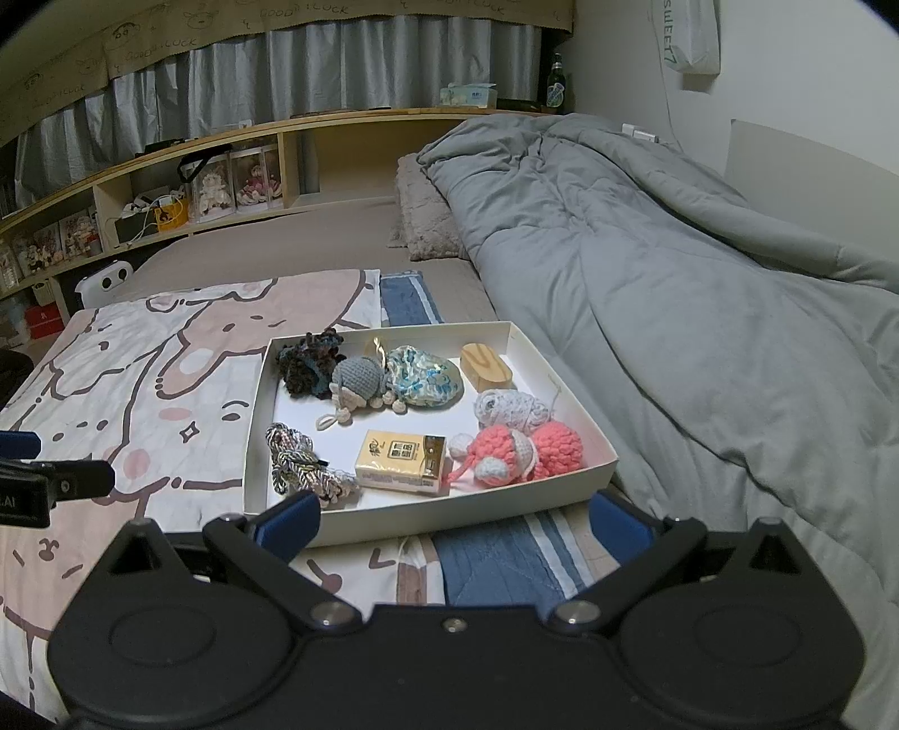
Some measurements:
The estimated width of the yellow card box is 76 mm.
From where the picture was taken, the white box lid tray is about 344 mm away.
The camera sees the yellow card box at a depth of 356 mm.
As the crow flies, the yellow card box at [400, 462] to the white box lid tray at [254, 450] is 135 mm.
